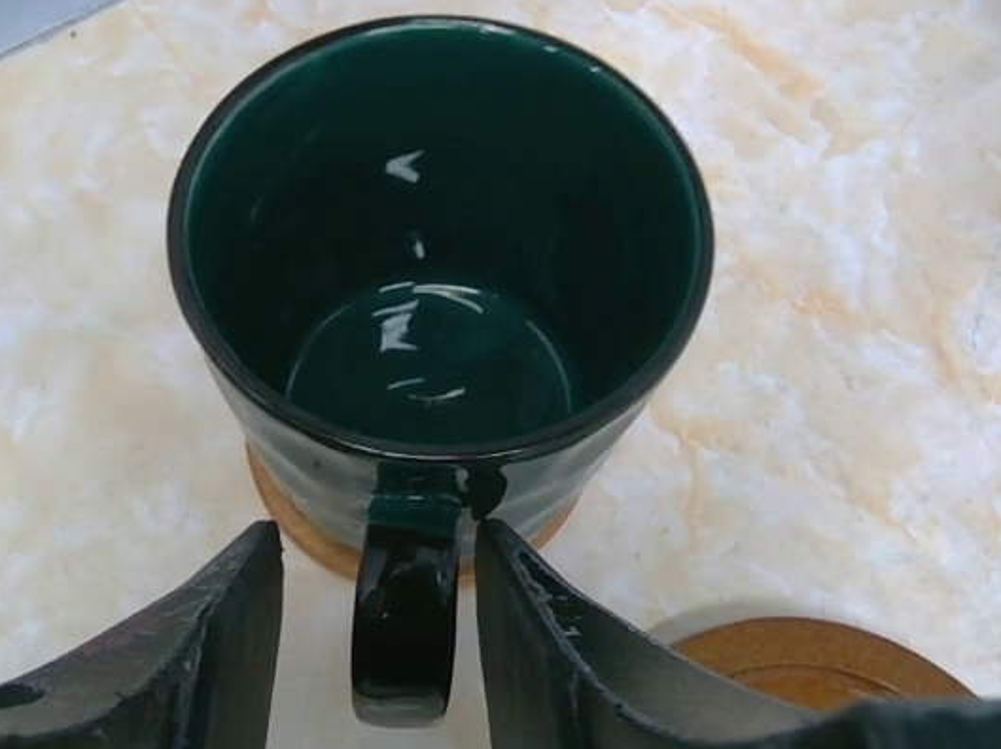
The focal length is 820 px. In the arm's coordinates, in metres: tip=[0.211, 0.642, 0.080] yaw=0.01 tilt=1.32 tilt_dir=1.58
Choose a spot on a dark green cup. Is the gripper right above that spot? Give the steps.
Dark green cup: pixel (443, 222)
Going straight down, the gripper lands at: (380, 538)
Error right in the picture ≈ 0.013 m
Error up in the picture ≈ 0.069 m
Picture right, in the arm's axes = (cos(yaw), sin(yaw)) = (cos(0.01), sin(0.01)) = (1.000, 0.010)
Picture up, in the arm's axes = (-sin(yaw), cos(yaw)) = (-0.010, 1.000)
Move = error right · picture right + error up · picture up = 0.013 · (1.000, 0.010) + 0.069 · (-0.010, 1.000) = (0.012, 0.069) m
New position = tip + move = (0.211, 0.642) + (0.012, 0.069) = (0.223, 0.711) m
Length of the move = √(0.012² + 0.069²) = 0.070 m
Lined up (within 0.02 m)? 0.070 ≥ 0.02, so no
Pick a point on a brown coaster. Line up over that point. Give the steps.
Brown coaster: pixel (816, 664)
Going straight down, the gripper lands at: (380, 538)
Error right in the picture ≈ 0.098 m
Error up in the picture ≈ -0.015 m
Picture right, in the arm's axes = (cos(yaw), sin(yaw)) = (cos(0.01), sin(0.01)) = (1.000, 0.010)
Picture up, in the arm's axes = (-sin(yaw), cos(yaw)) = (-0.010, 1.000)
Move = error right · picture right + error up · picture up = 0.098 · (1.000, 0.010) + (-0.015) · (-0.010, 1.000) = (0.098, -0.014) m
New position = tip + move = (0.211, 0.642) + (0.098, -0.014) = (0.309, 0.628) m
Length of the move = √(0.098² + (-0.014)²) = 0.099 m
Lined up already (within 0.02 m)? 0.099 ≥ 0.02, so no
